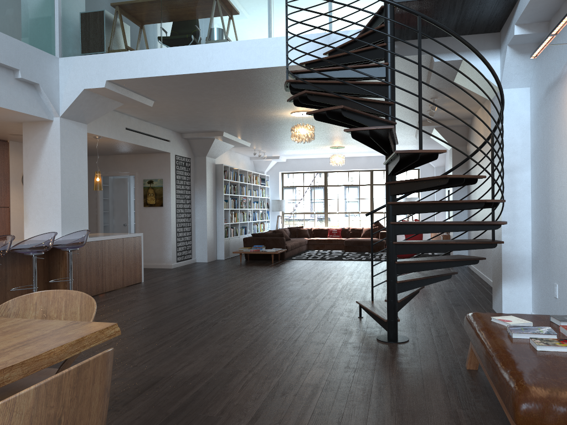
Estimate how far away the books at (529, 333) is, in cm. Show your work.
Opposite edges: (508, 332), (556, 332)
True span: about 29.7 cm
Apparent span = 556 - 508 = 48 px
Focal length: about 490 px
Distance = focal length * true span / apparent span = 490 * 29.7 / 48 = 303.2 cm
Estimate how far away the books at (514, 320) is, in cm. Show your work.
Opposite edges: (491, 320), (530, 321)
True span: about 26.4 cm
Apparent span = sqrt((530 - 491)^2 + (321 - 320)^2) = 39 px
Distance = focal length * true span / apparent span = 490 * 26.4 / 39 = 331.7 cm
